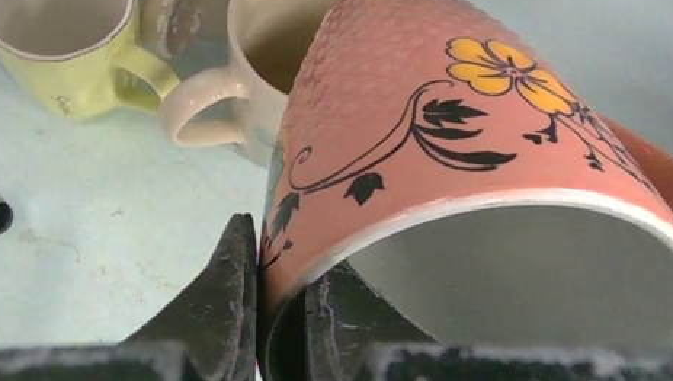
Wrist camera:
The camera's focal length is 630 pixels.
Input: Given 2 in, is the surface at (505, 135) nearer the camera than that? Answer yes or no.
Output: no
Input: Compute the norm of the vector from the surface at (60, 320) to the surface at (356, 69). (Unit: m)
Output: 0.322
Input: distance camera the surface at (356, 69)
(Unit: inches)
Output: 5.0
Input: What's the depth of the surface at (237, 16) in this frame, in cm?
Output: 31.0
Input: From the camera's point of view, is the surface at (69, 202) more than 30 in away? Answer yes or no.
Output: no
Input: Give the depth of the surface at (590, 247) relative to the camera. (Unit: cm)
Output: 14.0
